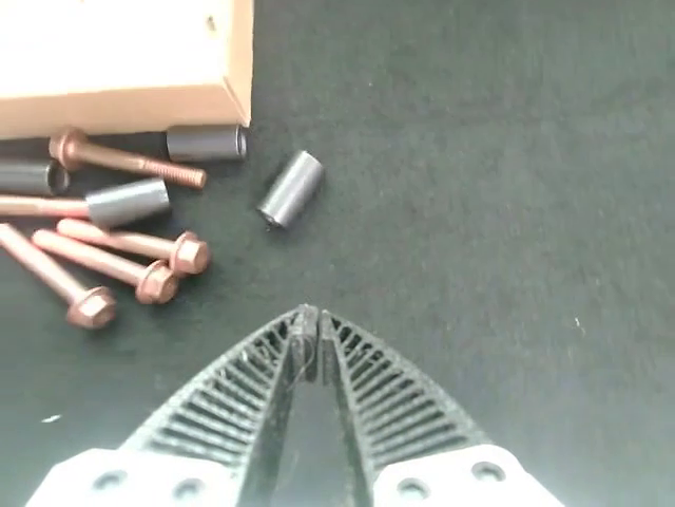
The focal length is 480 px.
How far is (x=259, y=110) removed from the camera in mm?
251

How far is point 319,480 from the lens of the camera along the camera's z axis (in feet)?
0.67

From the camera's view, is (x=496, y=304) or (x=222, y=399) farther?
(x=496, y=304)

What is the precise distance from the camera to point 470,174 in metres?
0.23

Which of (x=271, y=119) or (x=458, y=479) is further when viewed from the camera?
(x=271, y=119)

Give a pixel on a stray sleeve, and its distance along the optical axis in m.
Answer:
(290, 189), 0.216 m

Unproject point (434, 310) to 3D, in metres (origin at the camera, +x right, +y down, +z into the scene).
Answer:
(0.046, 0.029, 0.218)

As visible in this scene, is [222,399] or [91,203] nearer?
[222,399]

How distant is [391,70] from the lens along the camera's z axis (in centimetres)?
25.0

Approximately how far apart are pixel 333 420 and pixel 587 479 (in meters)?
0.11

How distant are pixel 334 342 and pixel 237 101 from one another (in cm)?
15.3

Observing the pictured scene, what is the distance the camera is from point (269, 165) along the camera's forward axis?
0.797 ft

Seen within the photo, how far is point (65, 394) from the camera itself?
22.3 centimetres

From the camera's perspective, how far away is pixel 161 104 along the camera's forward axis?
228 mm

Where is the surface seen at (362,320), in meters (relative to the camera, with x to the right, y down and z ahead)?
(0.014, 0.034, 0.220)

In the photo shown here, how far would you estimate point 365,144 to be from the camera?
0.791ft

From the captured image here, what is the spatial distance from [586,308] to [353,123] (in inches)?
5.50

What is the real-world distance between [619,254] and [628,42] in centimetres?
11.0
